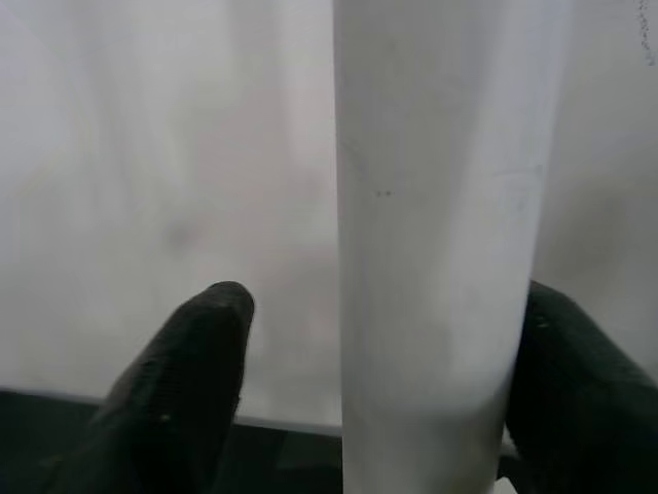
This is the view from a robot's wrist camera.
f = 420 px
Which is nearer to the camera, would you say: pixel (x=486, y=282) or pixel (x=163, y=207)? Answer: Pixel (x=486, y=282)
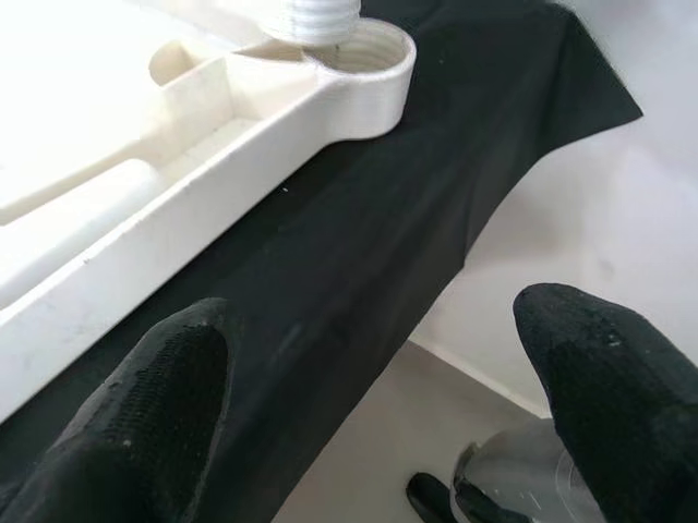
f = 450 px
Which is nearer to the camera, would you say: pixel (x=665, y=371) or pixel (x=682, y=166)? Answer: Pixel (x=665, y=371)
